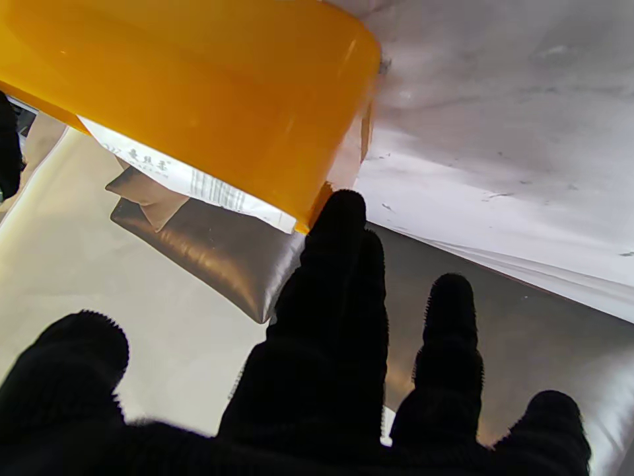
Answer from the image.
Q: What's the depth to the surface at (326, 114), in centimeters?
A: 9.9cm
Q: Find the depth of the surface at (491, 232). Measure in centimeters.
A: 25.1cm
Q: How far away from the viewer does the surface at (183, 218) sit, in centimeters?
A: 60.2cm
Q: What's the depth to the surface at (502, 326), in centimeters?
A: 36.7cm
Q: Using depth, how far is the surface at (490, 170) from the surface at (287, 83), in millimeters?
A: 105mm
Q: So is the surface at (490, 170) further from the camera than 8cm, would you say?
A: yes
